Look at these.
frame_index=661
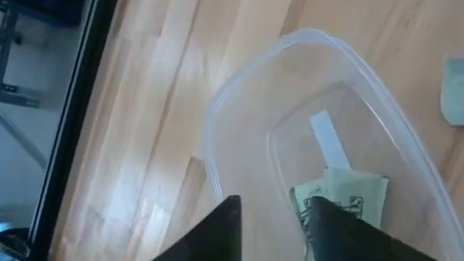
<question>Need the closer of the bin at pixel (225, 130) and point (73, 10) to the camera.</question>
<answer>The bin at pixel (225, 130).</answer>
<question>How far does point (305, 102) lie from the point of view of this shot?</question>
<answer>Approx. 19.8 cm.</answer>
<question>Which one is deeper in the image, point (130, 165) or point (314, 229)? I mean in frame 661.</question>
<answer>Point (130, 165).</answer>
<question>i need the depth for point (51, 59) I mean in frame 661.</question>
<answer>Approx. 247.5 cm.</answer>
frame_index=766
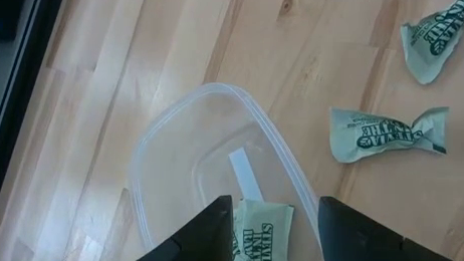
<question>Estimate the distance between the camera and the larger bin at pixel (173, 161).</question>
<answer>Approx. 24.3 cm.</answer>
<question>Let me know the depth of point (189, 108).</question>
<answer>Approx. 24.5 cm.</answer>
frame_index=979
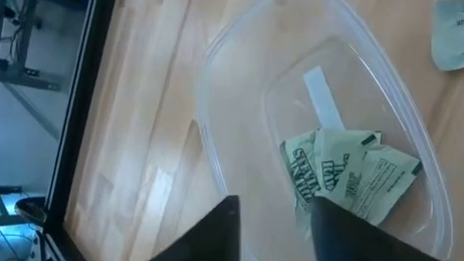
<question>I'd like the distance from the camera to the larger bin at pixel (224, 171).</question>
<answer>Approx. 23.1 cm.</answer>
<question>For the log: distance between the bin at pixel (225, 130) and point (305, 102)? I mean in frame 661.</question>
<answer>Approx. 6.4 cm.</answer>
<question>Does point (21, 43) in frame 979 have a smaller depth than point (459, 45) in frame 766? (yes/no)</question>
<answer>No.</answer>
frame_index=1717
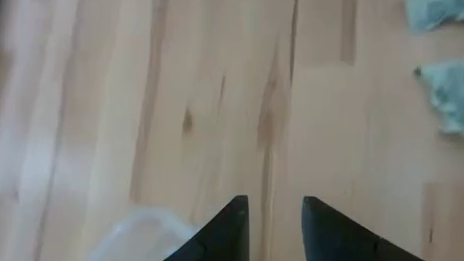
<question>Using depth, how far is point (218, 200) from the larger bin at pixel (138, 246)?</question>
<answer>Approx. 7.7 cm.</answer>
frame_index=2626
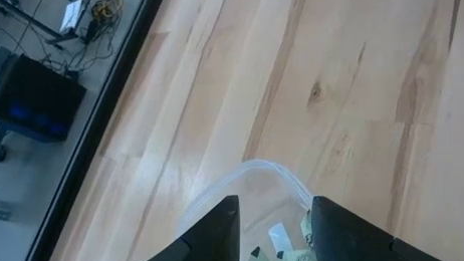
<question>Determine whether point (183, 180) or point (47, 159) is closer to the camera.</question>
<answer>Point (183, 180).</answer>
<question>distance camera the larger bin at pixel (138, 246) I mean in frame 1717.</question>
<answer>Approx. 25.5 cm.</answer>
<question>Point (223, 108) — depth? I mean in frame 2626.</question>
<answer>Approx. 29.8 cm.</answer>
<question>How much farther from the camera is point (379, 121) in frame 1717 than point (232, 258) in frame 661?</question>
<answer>13.2 cm.</answer>
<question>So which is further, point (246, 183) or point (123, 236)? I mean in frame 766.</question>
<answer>Point (123, 236).</answer>
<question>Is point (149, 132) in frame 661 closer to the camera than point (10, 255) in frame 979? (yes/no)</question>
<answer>Yes.</answer>
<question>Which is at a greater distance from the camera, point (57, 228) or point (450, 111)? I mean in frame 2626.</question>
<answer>Point (57, 228).</answer>
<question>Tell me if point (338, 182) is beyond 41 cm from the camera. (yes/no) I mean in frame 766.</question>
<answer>No.</answer>
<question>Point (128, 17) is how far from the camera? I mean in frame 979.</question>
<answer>Approx. 34.8 cm.</answer>
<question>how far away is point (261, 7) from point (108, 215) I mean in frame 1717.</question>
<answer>Approx. 21.2 cm.</answer>
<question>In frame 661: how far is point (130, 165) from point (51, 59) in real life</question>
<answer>Approx. 255.2 cm.</answer>
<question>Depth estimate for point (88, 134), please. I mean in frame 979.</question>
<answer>Approx. 38.2 cm.</answer>
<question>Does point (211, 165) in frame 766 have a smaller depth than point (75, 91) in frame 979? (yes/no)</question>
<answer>Yes.</answer>
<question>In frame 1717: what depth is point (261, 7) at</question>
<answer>Approx. 26.6 cm.</answer>
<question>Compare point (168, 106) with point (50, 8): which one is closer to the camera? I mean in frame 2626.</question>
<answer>Point (168, 106).</answer>
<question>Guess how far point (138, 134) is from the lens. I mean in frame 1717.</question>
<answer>Approx. 28.1 cm.</answer>
